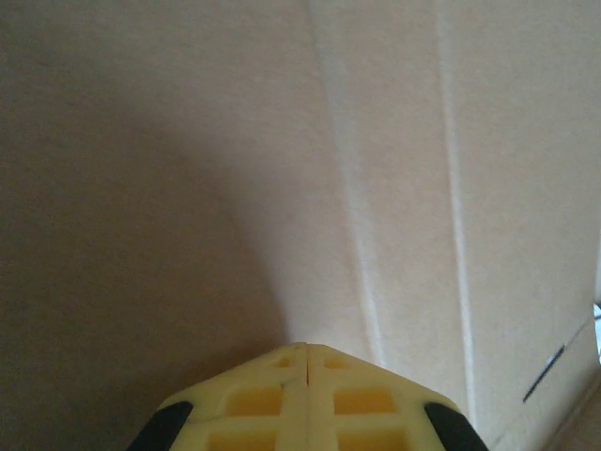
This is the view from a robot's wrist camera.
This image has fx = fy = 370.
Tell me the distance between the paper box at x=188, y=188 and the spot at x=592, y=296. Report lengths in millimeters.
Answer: Around 306 millimeters.
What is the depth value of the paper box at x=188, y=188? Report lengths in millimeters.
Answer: Around 79 millimeters.
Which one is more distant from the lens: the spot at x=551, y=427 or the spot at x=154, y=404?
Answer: The spot at x=551, y=427.
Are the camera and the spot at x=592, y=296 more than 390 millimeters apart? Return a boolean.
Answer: False
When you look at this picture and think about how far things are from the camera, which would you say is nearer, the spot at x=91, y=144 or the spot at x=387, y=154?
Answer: The spot at x=91, y=144.
